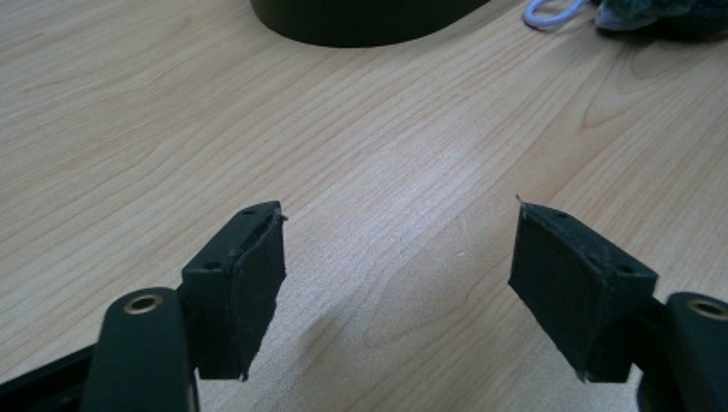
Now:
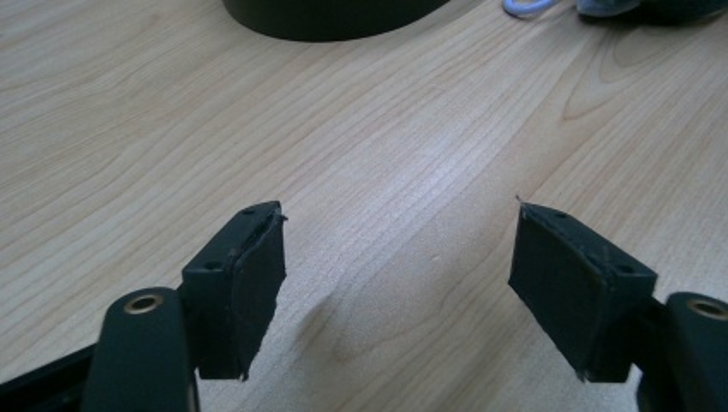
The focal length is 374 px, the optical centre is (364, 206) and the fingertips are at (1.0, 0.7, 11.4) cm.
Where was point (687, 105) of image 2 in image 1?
[703, 117]
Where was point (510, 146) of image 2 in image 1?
[531, 151]
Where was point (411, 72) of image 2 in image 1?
[435, 79]
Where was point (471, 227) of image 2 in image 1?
[494, 226]
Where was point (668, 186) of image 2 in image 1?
[685, 192]
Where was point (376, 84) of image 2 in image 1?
[402, 89]
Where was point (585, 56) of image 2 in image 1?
[603, 67]
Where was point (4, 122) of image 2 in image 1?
[46, 115]
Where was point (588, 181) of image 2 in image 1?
[606, 185]
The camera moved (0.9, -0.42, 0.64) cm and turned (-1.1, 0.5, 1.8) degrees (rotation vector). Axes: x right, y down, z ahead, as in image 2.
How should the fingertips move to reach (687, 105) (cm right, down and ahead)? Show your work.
Same point in image 1: (703, 117)
Lens distortion: small
With the camera's turn undone = (703, 117) rotated by (1.1, -0.5, -1.8) degrees = (696, 100)
Disparity in x = 696 − 687 = 9 px, too small to triangulate
Depth ≈ 15.1 cm
Right of the camera ≈ 13.2 cm
Down from the camera ≈ -4.1 cm
Offset = (right, down, depth) − fingertips = (13.2, -4.1, 15.1) − (1.0, 0.7, 11.4) = (12.2, -4.8, 3.7) cm
Between the fingers? no
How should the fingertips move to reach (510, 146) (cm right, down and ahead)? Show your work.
Same point in image 1: (531, 151)
Lens distortion: small
With the camera's turn undone = (531, 151) rotated by (1.1, -0.5, -1.8) degrees = (526, 139)
Disparity in x = 526 − 510 = 16 px
Pixels from centre = 526 − 364 = 162 px
Depth = (focal length × move right − pixels from centre × move ahead) ÷ disparity = (374 × 0.9 − 162 × 0.64) ÷ 16 = (336.6 − 103.68) ÷ 16 = 232.92 ÷ 16 = 14.6 cm
Right of the camera = (x − centre x) × depth ÷ focal length = (510 − 364) × 14.6 ÷ 374 = 5.7 cm
Down from the camera = (y − centre y) × depth ÷ focal length = (146 − 206) × 14.6 ÷ 374 = -2.3 cm
Offset = (right, down, depth) − fingertips = (5.7, -2.3, 14.6) − (1.0, 0.7, 11.4) = (4.7, -3.0, 3.2) cm
Between the fingers? no
